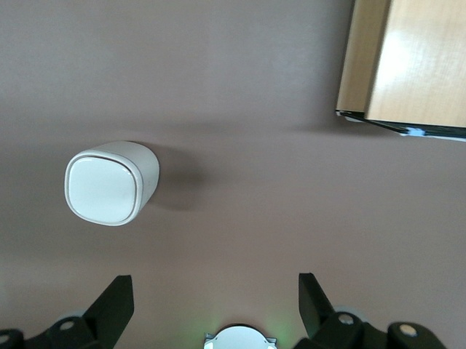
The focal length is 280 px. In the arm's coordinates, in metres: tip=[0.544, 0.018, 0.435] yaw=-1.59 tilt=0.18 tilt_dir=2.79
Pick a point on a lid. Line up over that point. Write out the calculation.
Lid: at (100, 188)
Where the gripper would land: (244, 138)
Offset right in the picture ≈ -0.236 m
Offset up in the picture ≈ -0.058 m
Picture right, in the arm's axes = (cos(yaw), sin(yaw)) = (cos(-1.59), sin(-1.59)) = (-0.019, -1.000)
Picture up, in the arm's axes = (-sin(yaw), cos(yaw)) = (1.000, -0.019)
Move = offset right × picture right + offset up × picture up = -0.236 × (-0.019, -1.000) + (-0.058) × (1.000, -0.019) = (-0.054, 0.237) m
New position = tip + move = (0.544, 0.018) + (-0.054, 0.237) = (0.490, 0.255) m
Distance to move = √((-0.054)² + 0.237²) = 0.243 m
Lined up already (within 0.02 m)? 0.243 ≥ 0.02, so no
